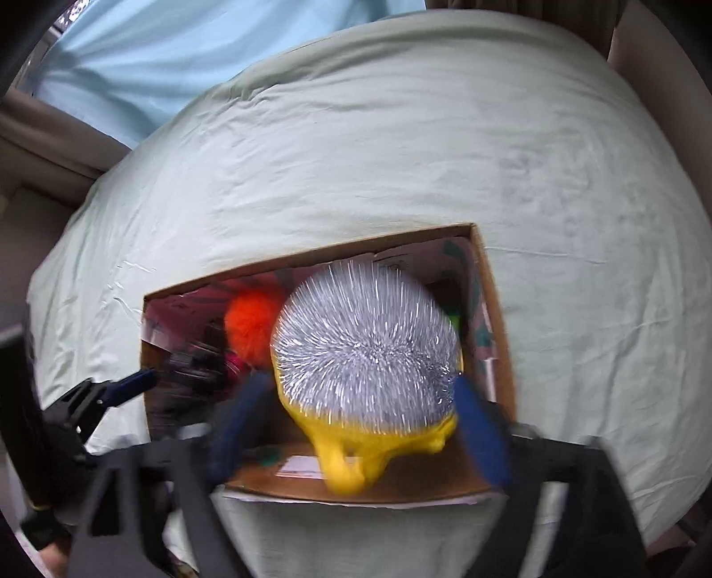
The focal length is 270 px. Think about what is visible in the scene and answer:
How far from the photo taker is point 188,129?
44.3cm

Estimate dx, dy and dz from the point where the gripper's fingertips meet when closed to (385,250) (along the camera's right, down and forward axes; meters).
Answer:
(0.018, -0.071, 0.045)

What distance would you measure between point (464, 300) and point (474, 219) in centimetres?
9.0

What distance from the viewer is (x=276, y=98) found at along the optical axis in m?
0.366

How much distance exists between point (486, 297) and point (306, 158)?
29.0cm

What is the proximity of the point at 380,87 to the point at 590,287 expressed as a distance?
0.383 m

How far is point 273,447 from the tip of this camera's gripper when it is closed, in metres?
0.160

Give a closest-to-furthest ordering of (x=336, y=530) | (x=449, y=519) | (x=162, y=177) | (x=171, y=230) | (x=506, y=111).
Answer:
(x=449, y=519)
(x=336, y=530)
(x=506, y=111)
(x=171, y=230)
(x=162, y=177)

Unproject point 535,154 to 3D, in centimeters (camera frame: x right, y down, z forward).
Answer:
(21.1, -17.5, 23.4)

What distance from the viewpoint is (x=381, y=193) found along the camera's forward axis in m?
0.278

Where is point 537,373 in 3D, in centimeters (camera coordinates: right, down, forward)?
(16.3, 6.3, 20.1)

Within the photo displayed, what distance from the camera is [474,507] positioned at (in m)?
0.186

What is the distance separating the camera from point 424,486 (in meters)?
0.138

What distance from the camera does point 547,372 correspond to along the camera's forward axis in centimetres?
19.8

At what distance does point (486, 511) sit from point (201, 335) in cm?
36.5

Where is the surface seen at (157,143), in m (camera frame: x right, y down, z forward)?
(-0.530, -0.426, 0.488)

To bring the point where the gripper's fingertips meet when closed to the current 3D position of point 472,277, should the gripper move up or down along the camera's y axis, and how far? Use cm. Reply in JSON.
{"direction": "up", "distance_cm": 5.4}

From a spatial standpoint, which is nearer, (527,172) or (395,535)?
(395,535)

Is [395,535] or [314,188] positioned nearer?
[395,535]

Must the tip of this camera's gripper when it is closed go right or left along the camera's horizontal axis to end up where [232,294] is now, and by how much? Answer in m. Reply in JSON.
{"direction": "left", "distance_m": 0.111}

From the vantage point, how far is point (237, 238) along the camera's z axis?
12.67 inches

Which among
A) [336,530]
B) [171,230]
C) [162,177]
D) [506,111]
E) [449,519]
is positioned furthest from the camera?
[162,177]

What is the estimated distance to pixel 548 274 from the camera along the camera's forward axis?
0.701 ft

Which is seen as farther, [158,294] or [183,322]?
[183,322]

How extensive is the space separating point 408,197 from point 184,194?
1.256 ft

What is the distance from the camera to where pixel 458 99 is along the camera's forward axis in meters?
0.275

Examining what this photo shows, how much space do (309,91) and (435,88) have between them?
0.670 feet
